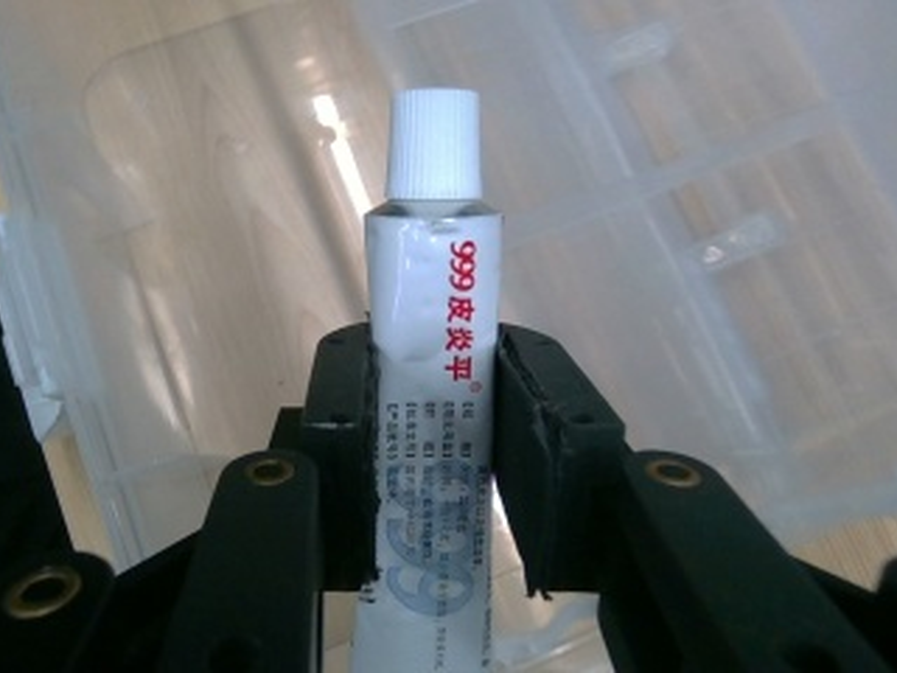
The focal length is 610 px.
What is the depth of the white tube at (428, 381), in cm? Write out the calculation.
Actual size ≈ 1.8 cm
Endpoints: (381, 380), (493, 383)
Size in pixels = √((493 − 381)² + (383 − 380)²) = 112 px
Depth = focal length × actual size / size in pixels = 610 × 1.8 / 112 = 9.8 cm
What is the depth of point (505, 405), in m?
0.093
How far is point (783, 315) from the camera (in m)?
0.297
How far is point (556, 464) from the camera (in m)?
0.075
